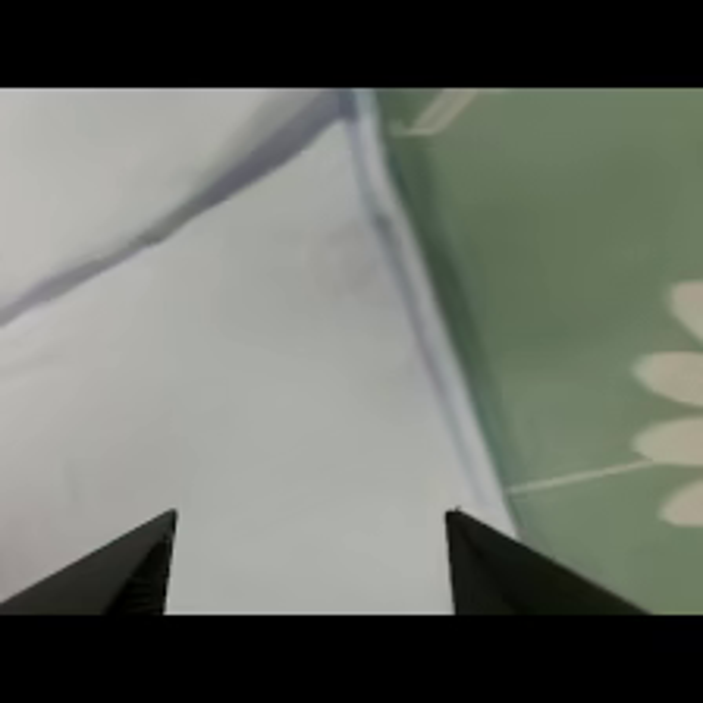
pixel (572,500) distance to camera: 23 centimetres
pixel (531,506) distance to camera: 24 centimetres
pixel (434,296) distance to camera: 23 centimetres
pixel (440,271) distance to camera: 23 centimetres
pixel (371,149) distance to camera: 22 centimetres
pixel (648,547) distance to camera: 22 centimetres
